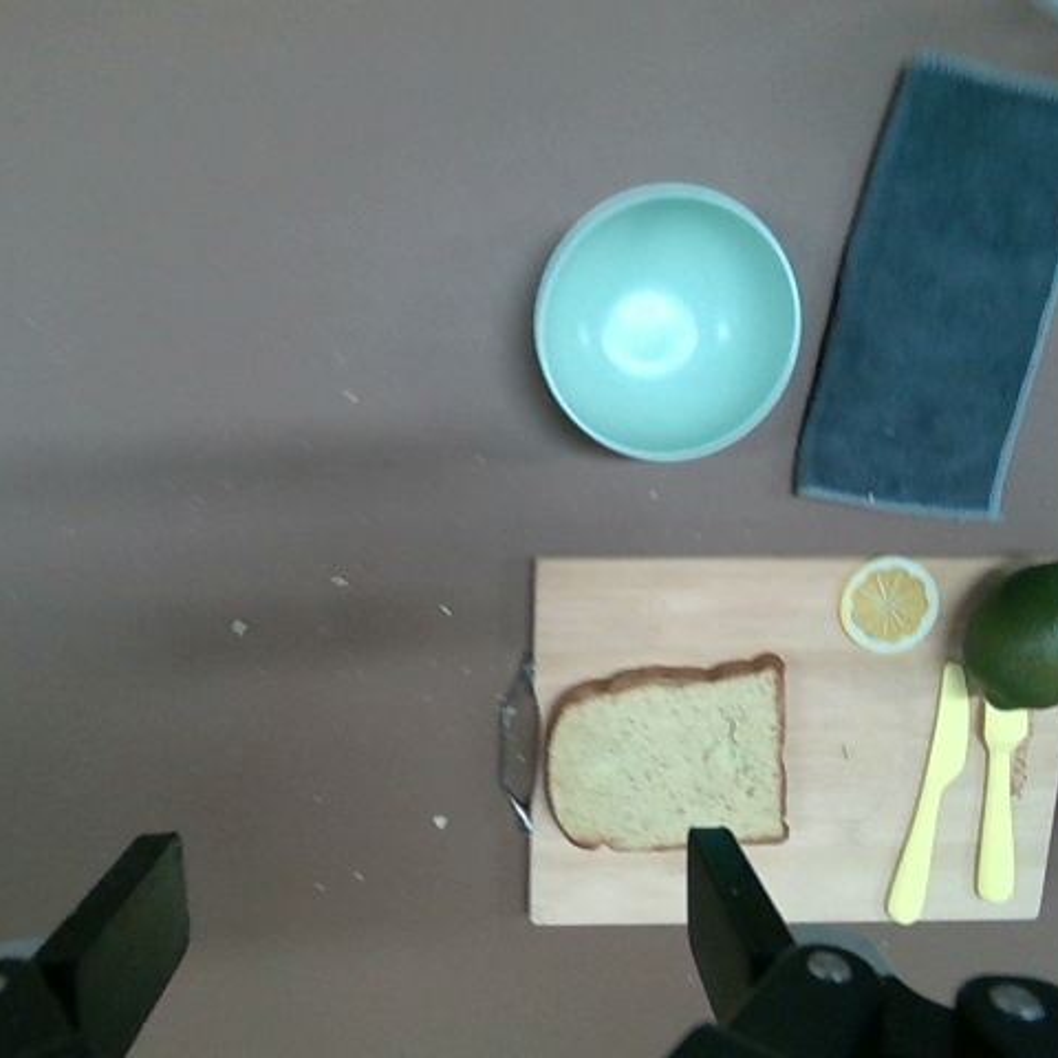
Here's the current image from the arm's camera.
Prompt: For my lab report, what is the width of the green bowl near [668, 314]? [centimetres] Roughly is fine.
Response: Around 13cm across.

